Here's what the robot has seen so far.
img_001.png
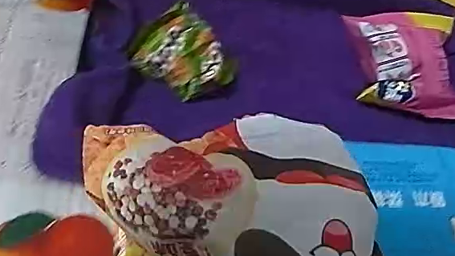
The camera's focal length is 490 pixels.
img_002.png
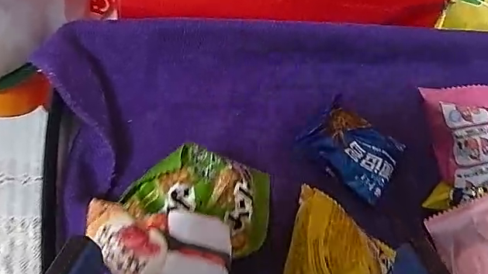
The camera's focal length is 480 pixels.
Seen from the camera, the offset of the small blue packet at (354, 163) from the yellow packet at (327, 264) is 2.6 cm to the right, 3.8 cm up and 6.8 cm forward.
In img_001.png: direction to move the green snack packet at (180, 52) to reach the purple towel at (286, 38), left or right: right
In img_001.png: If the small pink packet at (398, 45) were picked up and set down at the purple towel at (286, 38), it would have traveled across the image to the left.
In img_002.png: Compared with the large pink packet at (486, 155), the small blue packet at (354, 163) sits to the left in the photo.
